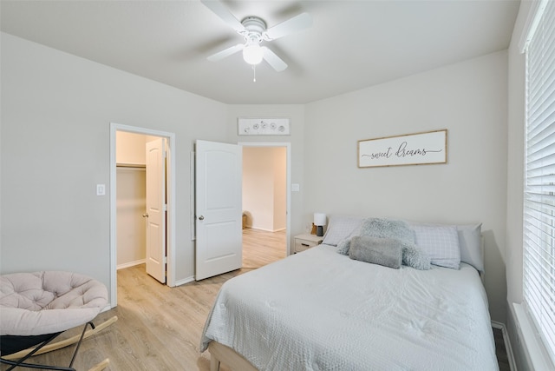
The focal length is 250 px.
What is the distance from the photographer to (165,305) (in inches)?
108

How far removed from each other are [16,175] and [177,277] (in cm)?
197

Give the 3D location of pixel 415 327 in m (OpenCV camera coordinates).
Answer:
(0.71, 0.73, 1.26)

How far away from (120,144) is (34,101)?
5.11 ft

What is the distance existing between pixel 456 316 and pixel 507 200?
152cm

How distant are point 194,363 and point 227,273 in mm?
1852

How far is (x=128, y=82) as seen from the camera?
283 cm

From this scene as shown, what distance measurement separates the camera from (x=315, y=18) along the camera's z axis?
1.86m

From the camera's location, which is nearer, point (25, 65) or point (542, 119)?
point (542, 119)

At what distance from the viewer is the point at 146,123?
298 centimetres

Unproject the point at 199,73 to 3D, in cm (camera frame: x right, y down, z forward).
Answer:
(-89, -128, 282)

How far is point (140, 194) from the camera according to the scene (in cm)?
400

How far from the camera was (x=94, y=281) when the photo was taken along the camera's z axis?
2.15m

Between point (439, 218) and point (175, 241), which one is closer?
point (439, 218)

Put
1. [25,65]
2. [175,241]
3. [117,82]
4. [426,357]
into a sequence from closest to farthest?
[426,357] → [25,65] → [117,82] → [175,241]

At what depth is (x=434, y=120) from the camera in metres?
2.69

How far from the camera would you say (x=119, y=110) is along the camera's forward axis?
276 cm

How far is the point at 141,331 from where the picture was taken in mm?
2273

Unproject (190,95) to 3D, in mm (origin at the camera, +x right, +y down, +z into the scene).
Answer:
(-1211, -1253, 3436)

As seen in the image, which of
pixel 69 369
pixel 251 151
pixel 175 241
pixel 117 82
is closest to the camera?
pixel 69 369

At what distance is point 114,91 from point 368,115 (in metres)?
3.02

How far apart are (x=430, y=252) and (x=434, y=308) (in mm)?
916

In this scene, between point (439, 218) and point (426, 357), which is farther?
point (439, 218)
